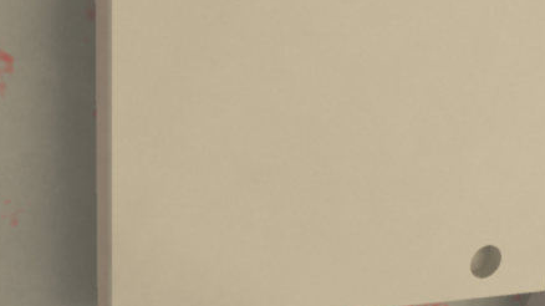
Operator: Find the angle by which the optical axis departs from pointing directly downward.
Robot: roughly 27°
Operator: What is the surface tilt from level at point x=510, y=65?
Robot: roughly 0°
